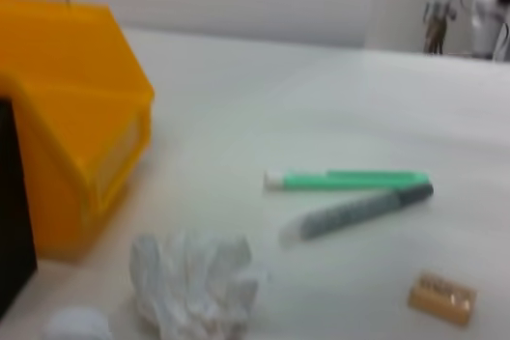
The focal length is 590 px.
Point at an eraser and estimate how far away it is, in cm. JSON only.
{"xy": [441, 297], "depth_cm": 33.4}
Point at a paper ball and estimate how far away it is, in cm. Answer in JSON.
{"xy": [193, 289], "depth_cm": 29.7}
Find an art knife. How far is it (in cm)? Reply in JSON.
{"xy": [346, 180], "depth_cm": 45.0}
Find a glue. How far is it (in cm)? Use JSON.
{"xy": [360, 210], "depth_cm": 41.1}
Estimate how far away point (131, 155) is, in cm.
42.0
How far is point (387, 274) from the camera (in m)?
0.368
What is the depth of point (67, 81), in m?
0.443
